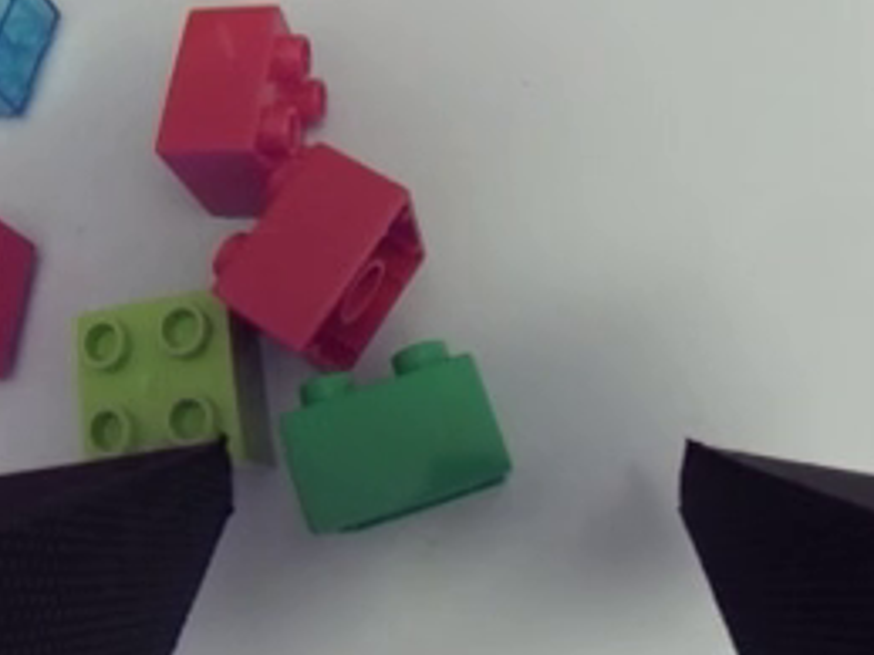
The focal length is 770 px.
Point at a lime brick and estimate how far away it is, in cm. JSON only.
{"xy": [163, 376], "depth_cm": 12.8}
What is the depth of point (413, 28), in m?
0.169
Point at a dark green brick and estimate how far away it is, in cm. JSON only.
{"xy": [399, 440], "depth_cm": 11.4}
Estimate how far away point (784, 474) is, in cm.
8.1
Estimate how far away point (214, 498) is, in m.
0.101
